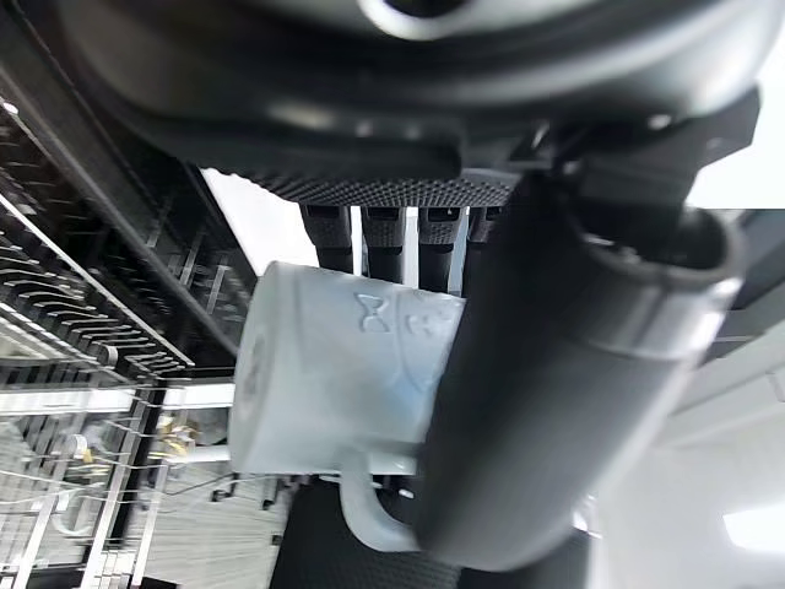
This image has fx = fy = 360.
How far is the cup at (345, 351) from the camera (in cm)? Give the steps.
Real size ~ 5.8 cm
Endpoints: (321, 473), (361, 277)
Apparent size = sqrt((361 - 321)**2 + (473 - 277)**2) = 200 px
Distance = focal length * real size / apparent size = 360 * 5.8 / 200 = 10.4 cm
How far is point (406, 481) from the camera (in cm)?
11.2
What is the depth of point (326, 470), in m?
0.10
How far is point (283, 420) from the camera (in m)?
0.09
